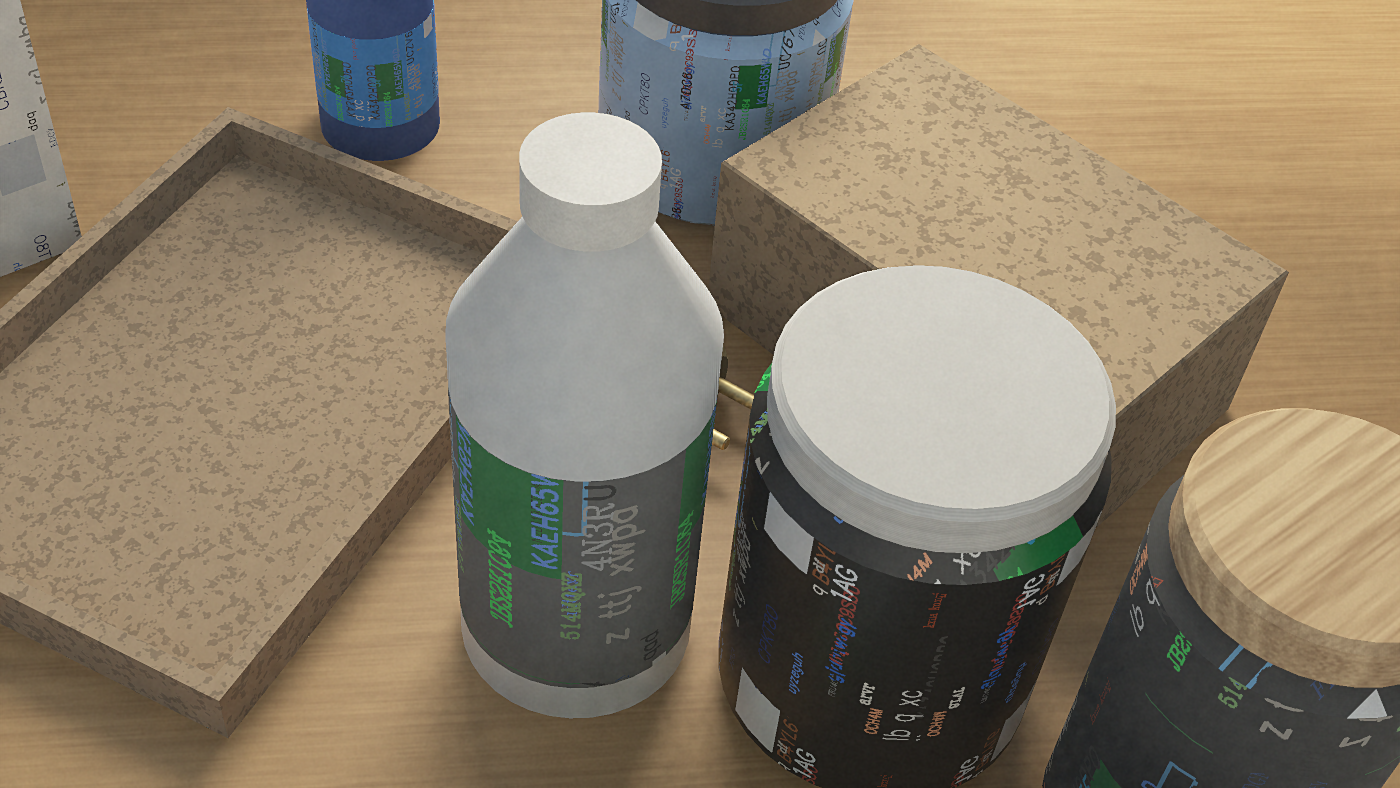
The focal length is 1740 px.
Operator: How far do you reckon the tray located at x=225, y=410 is from the spot at pixel x=458, y=422? I need it in inches.
Robot: 6.0
Operator: how far apart the bottle located at x=581, y=429 and the spot at pixel x=1091, y=553
I need it in inches.
Robot: 8.0
Operator: Find the distance between the jar located at x=910, y=525 and the camera. I need it in inches.
Robot: 14.7
Operator: If I'm looking through this camera, how far away is the spot at pixel x=679, y=244? I need it in inches.
Robot: 23.5
Operator: Could you tell me how far apart the jar located at x=910, y=525 and the spot at pixel x=391, y=112 really are? I need it in inches.
Robot: 11.9
Operator: Is the distance from the camera to the bottle located at x=581, y=429 greater than the distance to the tray located at x=225, y=410? True or false?
Robot: False.
